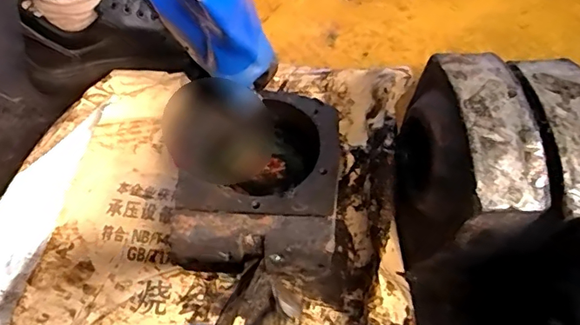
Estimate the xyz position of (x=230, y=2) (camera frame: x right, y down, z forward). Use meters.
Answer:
(-0.046, -0.125, 0.389)

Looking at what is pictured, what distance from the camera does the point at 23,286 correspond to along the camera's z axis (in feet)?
1.636

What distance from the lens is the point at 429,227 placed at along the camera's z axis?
1.488ft

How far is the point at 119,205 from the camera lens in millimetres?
521

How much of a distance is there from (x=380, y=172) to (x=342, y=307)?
138mm

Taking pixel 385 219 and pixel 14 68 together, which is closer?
pixel 385 219

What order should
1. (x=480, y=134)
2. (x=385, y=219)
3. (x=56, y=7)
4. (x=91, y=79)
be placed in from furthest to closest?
1. (x=91, y=79)
2. (x=56, y=7)
3. (x=385, y=219)
4. (x=480, y=134)

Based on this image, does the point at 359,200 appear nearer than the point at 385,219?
No

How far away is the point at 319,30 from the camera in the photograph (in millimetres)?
691

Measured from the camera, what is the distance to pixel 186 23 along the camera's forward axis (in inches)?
16.15

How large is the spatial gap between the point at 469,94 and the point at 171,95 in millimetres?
338

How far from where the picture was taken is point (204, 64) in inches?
18.37

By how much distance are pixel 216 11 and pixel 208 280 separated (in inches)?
10.46

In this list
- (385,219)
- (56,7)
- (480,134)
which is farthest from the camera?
(56,7)

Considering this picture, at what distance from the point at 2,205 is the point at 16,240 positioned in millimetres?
40

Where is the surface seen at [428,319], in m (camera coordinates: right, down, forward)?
(0.138, 0.157, 0.498)

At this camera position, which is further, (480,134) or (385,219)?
(385,219)

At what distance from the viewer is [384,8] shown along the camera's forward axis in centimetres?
70.1

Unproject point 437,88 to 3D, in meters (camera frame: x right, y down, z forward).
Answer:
(0.127, -0.064, 0.429)

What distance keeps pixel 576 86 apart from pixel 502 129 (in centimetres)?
8.4

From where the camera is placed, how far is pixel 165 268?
504 mm

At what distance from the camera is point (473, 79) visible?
413 mm

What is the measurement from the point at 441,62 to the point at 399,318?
230 millimetres
